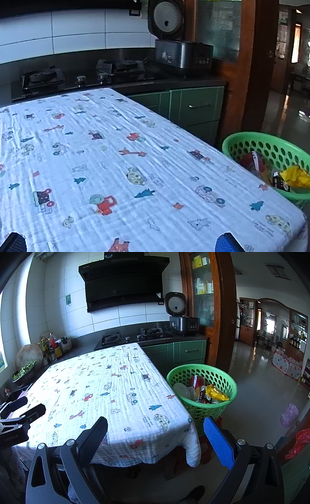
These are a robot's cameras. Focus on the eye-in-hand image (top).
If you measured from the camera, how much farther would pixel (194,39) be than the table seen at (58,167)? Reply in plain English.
It's 45.7 in deeper.
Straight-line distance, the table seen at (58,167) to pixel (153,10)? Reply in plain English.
Roughly 46.8 in.
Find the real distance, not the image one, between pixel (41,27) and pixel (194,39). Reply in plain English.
I'd say 38.1 in.
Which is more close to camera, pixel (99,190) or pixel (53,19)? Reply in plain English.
The nearer one is pixel (99,190).
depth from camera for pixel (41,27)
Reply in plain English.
Estimated at 45.3 in.
